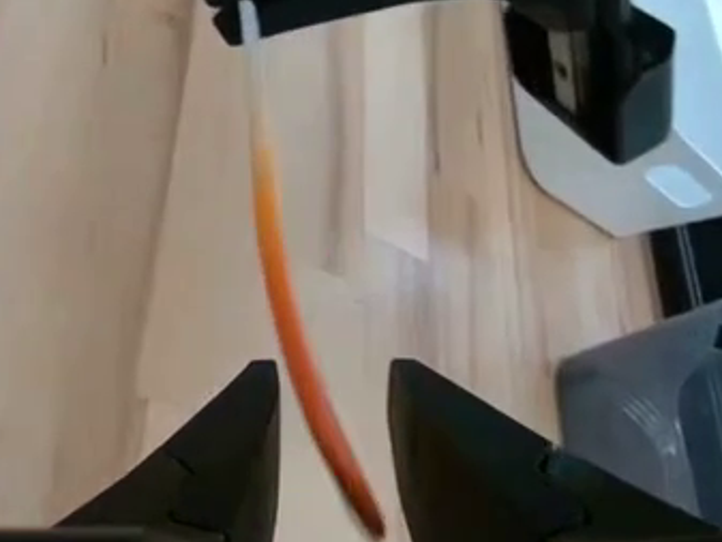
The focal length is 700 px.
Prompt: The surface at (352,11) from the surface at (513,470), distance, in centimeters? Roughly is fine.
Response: I get 11 cm.

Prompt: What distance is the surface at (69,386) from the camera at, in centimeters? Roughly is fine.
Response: The camera is 18 cm from the surface at (69,386).

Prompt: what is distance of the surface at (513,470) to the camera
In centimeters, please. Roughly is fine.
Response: 7 cm or so.

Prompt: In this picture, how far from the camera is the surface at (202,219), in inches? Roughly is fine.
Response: Looks like 9 in.

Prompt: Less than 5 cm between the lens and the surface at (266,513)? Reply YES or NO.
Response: NO

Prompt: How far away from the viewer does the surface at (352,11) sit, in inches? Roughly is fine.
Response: I'd estimate 6 in.

